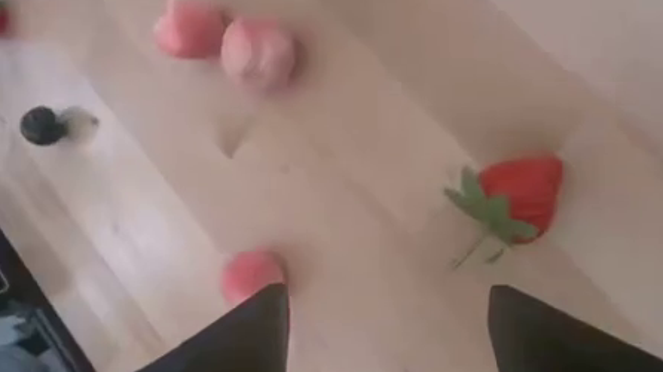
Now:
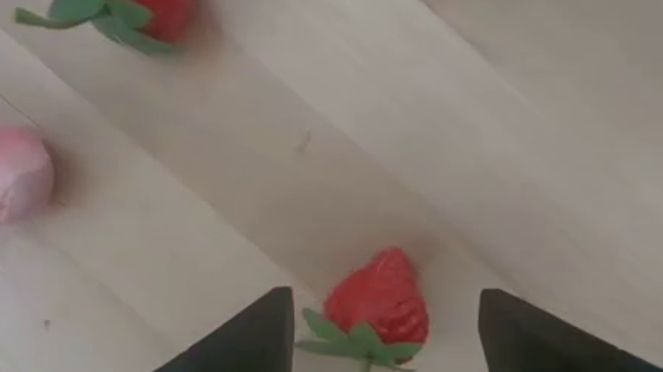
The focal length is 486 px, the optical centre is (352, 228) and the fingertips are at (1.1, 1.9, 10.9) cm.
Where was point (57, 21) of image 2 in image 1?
out of view
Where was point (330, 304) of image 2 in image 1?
[483, 175]
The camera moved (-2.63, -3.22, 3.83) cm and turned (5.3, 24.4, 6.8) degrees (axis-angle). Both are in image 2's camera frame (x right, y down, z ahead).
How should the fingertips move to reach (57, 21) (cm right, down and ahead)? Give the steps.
In image 1: out of view, so can't triangulate
Depth ≈ 13.1 cm
Right of the camera = (x - centre x) × depth / focal length = (57 - 352) × 13.1 / 486 = -8.0 cm
Down from the camera = (y - centre y) × depth / focal length = (21 - 228) × 13.1 / 486 = -5.6 cm
Offset = (right, down, depth) - fingertips = (-8.0, -5.6, 13.1) - (1.1, 1.9, 10.9) = (-9.1, -7.5, 2.2) cm
If I closed now, would that point be between the fingertips? no
